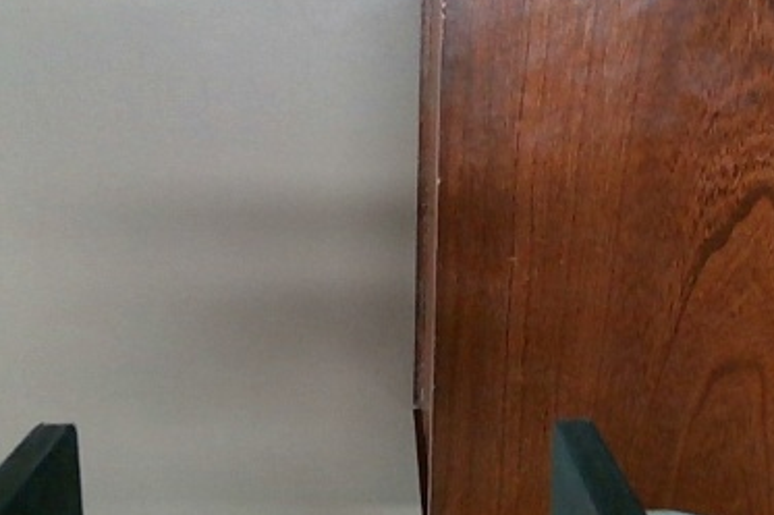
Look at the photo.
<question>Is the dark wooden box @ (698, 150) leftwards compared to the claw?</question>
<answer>no</answer>
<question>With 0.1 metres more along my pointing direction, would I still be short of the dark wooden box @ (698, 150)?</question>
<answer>yes</answer>
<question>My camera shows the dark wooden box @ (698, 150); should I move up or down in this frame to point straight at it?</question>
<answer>Up, in the image.</answer>
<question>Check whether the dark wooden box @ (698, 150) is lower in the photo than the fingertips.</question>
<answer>No.</answer>
